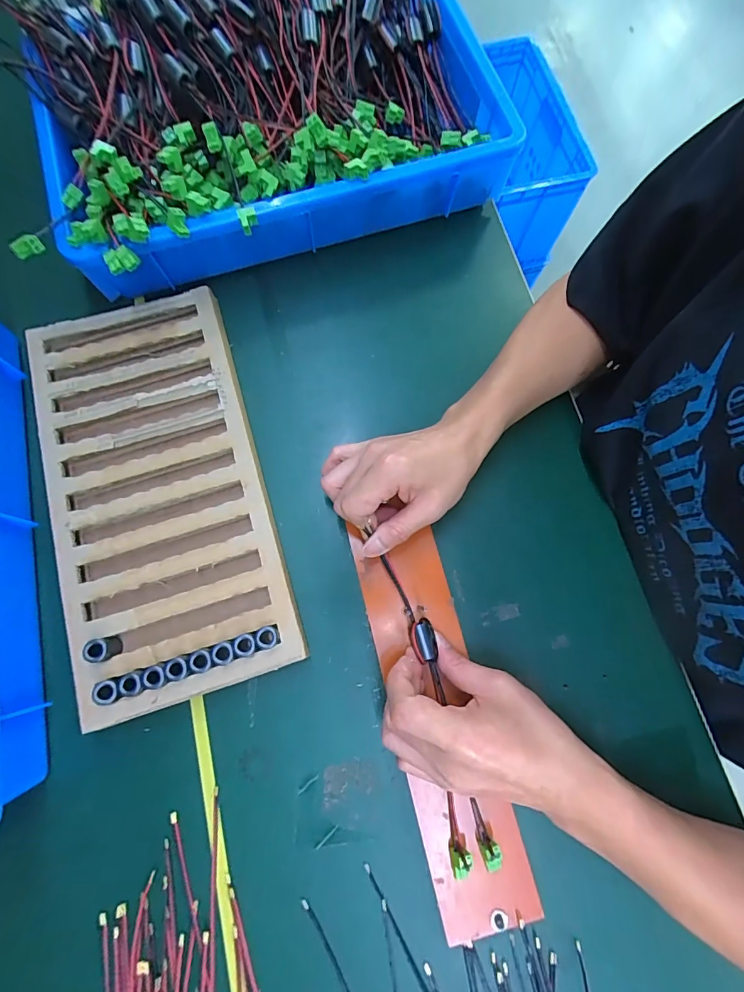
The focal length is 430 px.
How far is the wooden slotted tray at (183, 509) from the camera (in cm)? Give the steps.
Endpoints: (99, 314), (194, 698)
Physical size ≈ 35.3 cm
Size in pixels = sqrt((194 - 99)^2 + (698 - 314)^2) = 396 px
Distance from the camera = focal length * physical size / size in pixels = 430 * 35.3 / 396 = 38.3 cm
